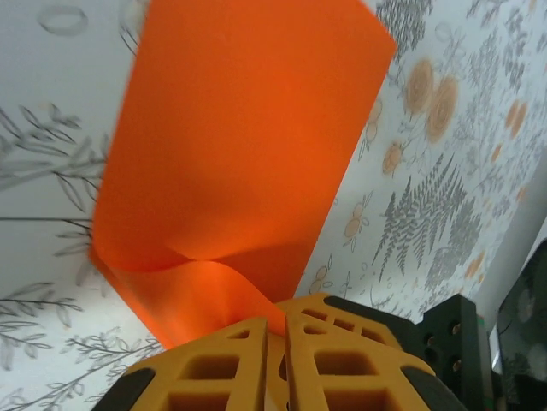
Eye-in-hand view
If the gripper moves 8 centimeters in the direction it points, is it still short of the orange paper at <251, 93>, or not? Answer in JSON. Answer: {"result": false}
